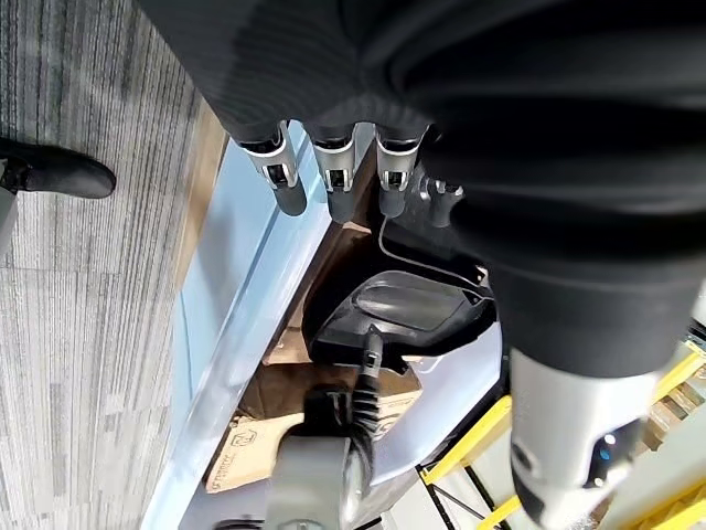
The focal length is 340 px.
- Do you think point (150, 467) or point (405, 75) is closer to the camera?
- Point (405, 75)
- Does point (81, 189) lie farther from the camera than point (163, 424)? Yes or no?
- No
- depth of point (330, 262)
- 35.8cm
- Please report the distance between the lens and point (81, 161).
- 56.4cm
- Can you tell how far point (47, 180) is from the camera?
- 53.4cm
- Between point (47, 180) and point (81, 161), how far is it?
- 5.7cm
